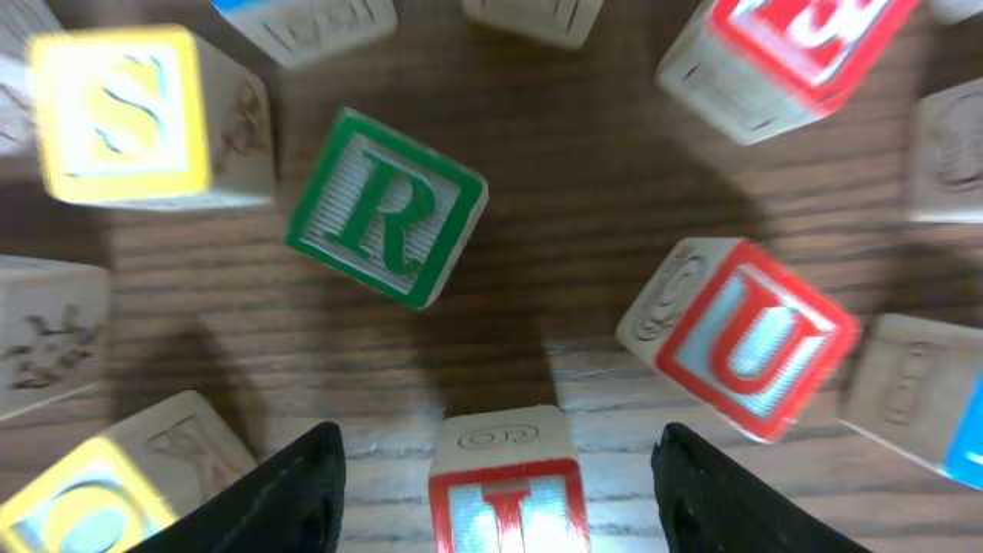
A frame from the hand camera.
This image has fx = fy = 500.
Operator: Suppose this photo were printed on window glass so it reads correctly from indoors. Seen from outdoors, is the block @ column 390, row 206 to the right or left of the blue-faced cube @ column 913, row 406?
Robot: Right
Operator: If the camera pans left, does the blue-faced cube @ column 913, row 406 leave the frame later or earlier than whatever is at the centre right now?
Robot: Earlier
